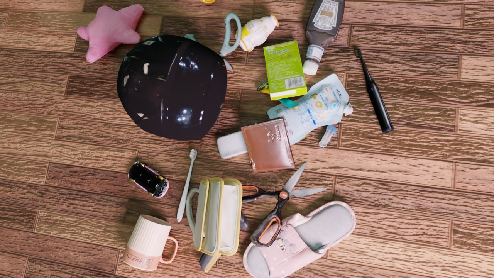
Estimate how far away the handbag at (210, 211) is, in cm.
79.0
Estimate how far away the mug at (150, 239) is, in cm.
83.4
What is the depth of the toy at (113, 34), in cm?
95.5
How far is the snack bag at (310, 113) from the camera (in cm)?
83.4
